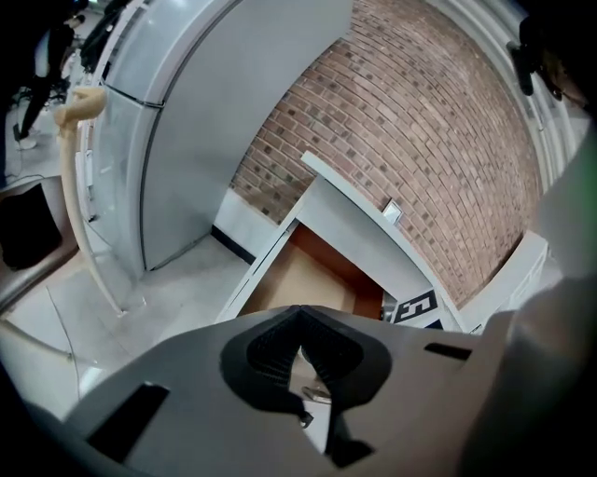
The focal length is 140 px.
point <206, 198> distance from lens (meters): 0.61
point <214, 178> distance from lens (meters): 0.56
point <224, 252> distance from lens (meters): 0.86
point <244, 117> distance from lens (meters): 0.43
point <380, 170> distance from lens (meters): 0.61
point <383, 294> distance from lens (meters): 0.31
